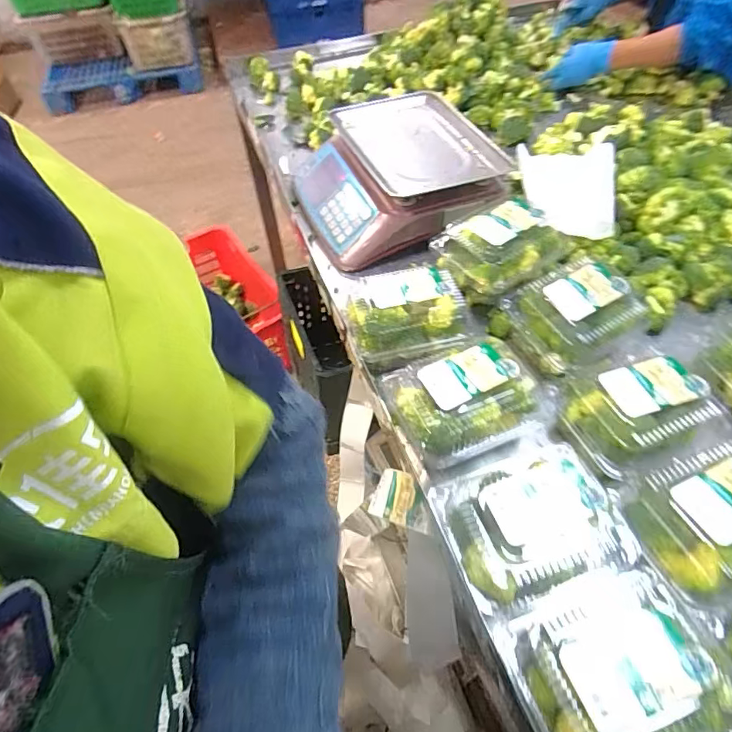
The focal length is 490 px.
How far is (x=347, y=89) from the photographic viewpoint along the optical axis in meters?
1.248

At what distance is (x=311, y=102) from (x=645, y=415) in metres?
1.114

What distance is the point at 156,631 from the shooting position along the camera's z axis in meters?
0.217

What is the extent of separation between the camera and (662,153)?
929 millimetres

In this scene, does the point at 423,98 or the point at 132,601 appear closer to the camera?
the point at 132,601

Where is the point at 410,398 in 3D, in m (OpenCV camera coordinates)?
(0.056, 0.041, 0.614)

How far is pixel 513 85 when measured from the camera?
1201mm

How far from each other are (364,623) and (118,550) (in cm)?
113.7

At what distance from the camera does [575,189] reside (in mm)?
954

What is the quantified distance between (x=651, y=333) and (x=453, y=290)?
32.1cm

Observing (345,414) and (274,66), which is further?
(274,66)

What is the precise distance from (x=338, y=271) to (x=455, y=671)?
90.4 centimetres

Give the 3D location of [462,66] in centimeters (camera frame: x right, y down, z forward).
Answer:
(24.6, -76.1, 123.6)

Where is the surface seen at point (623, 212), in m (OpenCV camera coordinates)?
(0.450, -0.268, 0.849)

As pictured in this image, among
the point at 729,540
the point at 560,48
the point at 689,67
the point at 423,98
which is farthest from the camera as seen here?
the point at 560,48

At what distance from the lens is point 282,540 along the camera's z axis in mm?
301

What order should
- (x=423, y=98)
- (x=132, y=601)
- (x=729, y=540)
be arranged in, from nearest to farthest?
1. (x=132, y=601)
2. (x=729, y=540)
3. (x=423, y=98)

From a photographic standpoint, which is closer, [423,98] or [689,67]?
[423,98]

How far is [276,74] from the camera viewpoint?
4.529 ft

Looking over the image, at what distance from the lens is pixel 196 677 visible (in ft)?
0.902

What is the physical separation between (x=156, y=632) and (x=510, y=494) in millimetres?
364

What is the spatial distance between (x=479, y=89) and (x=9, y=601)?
4.492 ft

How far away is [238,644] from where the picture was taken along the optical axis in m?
0.272
